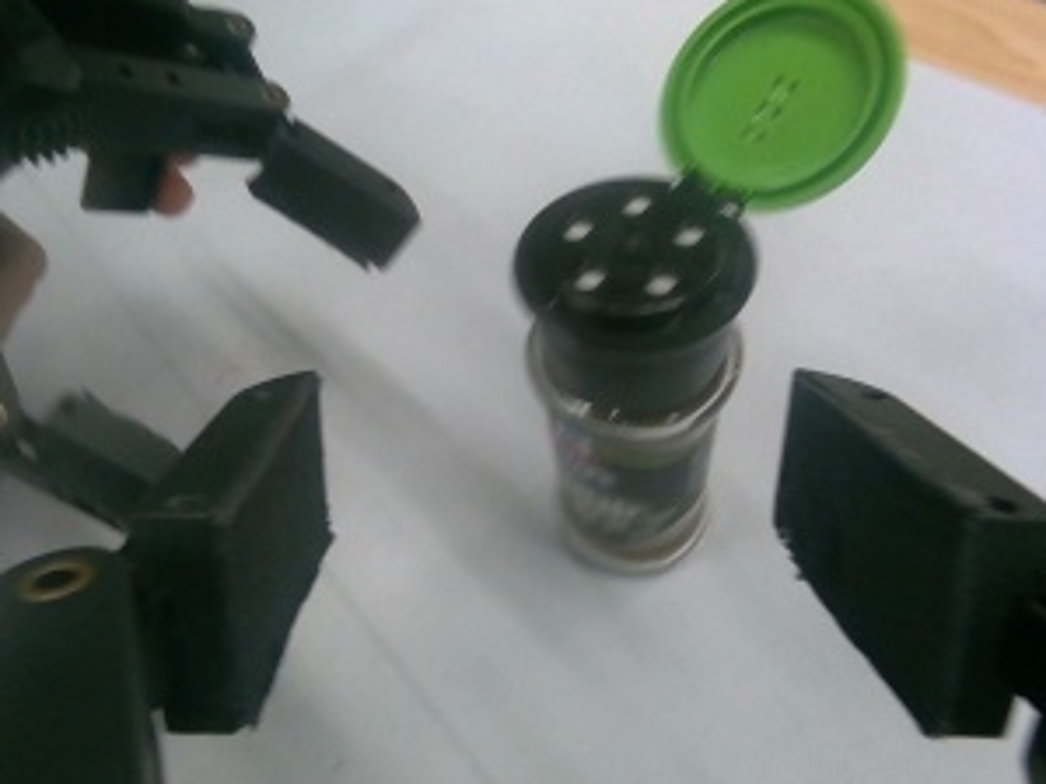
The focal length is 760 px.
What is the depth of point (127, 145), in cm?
16.9
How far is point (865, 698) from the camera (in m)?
0.178
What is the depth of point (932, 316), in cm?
23.4
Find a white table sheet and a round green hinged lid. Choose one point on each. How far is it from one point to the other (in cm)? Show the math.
White table sheet: at (998, 281), depth ~ 23.7 cm
Round green hinged lid: at (781, 92), depth ~ 13.3 cm
Offset in the image plane ~ 11.0 cm
Depth offset = 23.7 - 13.3 = 10.4 cm
Total distance = sqrt(offset in the image plane**2 + depth offset**2) = sqrt(11.0**2 + 10.4**2) = 15.1 cm
